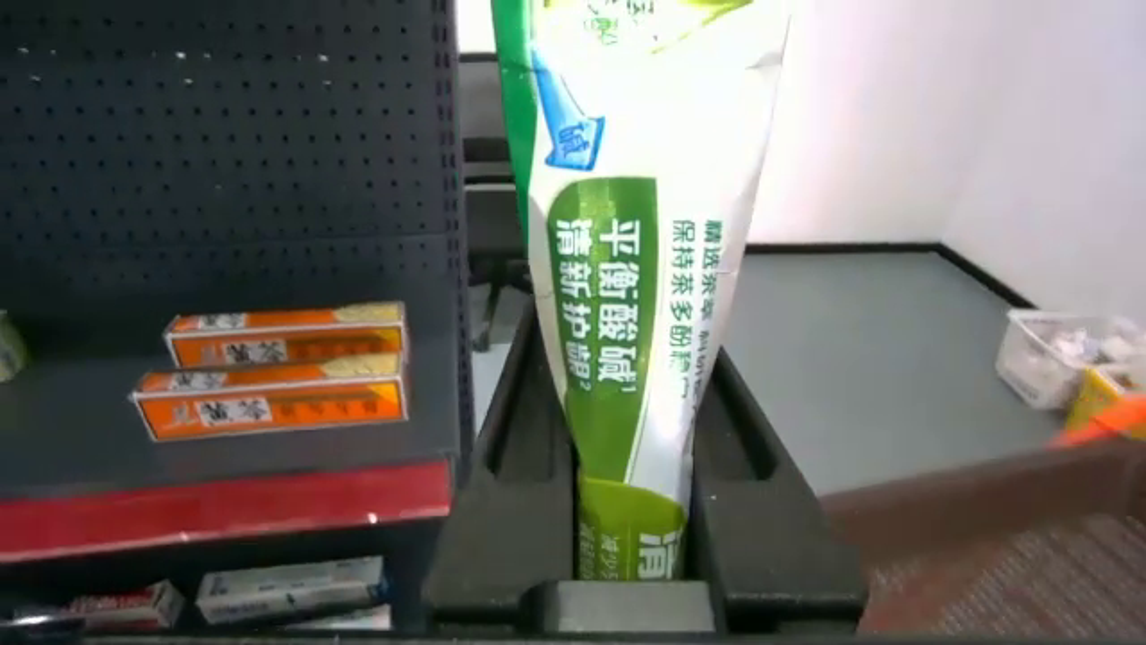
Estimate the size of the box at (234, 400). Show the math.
Real size ≈ 19.3 cm
Edge pixels: (139, 408), (405, 386)
Size in pixels = sqrt((405 - 139)^2 + (408 - 386)^2) = 267 px
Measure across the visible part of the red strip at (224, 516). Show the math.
Real size ≈ 4.1 cm
Edge pixels: (221, 483), (227, 537)
Size in pixels = sqrt((227 - 221)^2 + (537 - 483)^2) = 54 px
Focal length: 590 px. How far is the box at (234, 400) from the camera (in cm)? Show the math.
Distance from the camera = focal length * real size / size in pixels = 590 * 19.3 / 267 = 42.6 cm
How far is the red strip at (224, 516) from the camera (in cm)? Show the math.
Distance from the camera = focal length * real size / size in pixels = 590 * 4.1 / 54 = 44.8 cm
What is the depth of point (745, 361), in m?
2.285
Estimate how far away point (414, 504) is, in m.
0.451
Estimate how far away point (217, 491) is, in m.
0.427
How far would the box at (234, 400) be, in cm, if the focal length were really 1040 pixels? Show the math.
Distance from the camera = focal length * real size / size in pixels = 1040 * 19.3 / 267 = 75.2 cm
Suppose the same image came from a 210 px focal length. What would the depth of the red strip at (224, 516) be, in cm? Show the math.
Distance from the camera = focal length * real size / size in pixels = 210 * 4.1 / 54 = 15.9 cm
